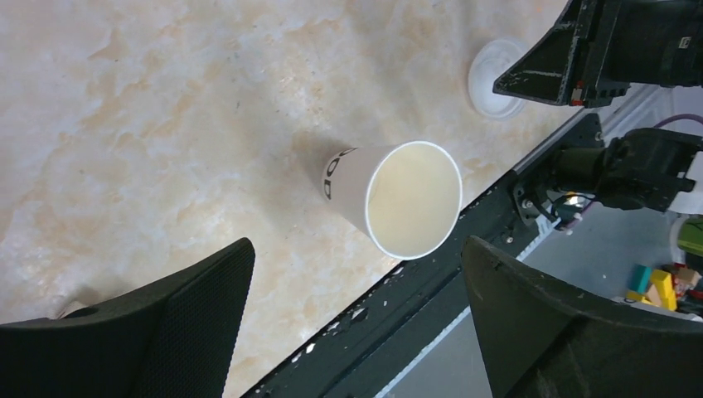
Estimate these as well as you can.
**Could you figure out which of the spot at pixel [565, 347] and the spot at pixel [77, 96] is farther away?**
spot at pixel [77, 96]

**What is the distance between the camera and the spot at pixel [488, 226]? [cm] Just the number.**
46.3

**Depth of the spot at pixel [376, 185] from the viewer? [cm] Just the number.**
36.8

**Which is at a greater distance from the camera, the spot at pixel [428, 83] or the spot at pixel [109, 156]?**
spot at pixel [428, 83]

